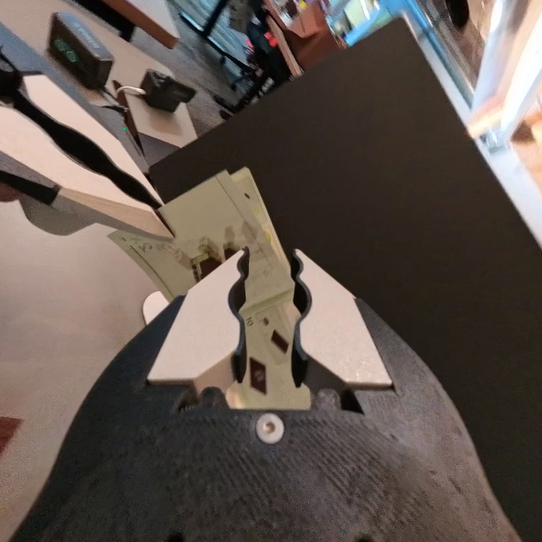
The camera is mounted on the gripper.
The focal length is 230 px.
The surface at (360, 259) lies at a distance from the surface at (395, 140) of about 4.3 in.
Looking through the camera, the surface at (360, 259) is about 8.2 in away.
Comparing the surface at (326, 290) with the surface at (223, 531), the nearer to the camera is the surface at (223, 531).
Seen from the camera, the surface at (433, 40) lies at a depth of 157.0 in.
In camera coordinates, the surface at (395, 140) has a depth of 7.9 in.
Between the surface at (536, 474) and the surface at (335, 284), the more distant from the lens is the surface at (536, 474).
